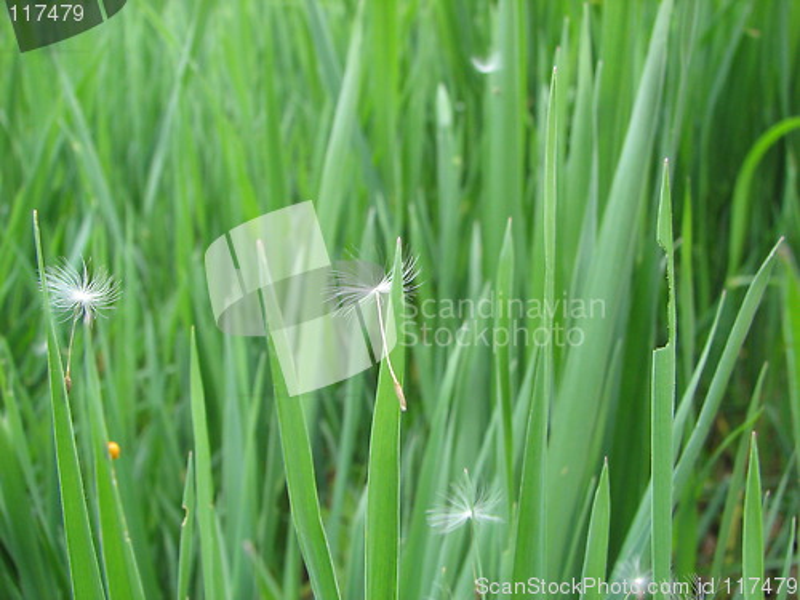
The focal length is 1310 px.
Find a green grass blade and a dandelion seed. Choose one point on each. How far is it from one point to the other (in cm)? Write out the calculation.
Green grass blade: pixel (543, 396), depth ≈ 16.0 cm
Dandelion seed: pixel (375, 293), depth ≈ 17.4 cm
Offset in the image plane ≈ 2.4 cm
Depth offset = 17.4 − 16.0 = 1.4 cm
Straight-line distance = √(offset in the image plane² + depth offset²) = √(2.4² + 1.4²) = 2.8 cm
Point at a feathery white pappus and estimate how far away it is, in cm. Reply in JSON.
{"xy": [80, 292], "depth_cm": 17.3}
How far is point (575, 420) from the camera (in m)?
0.20
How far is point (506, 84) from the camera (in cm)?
22.3
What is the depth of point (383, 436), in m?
0.15
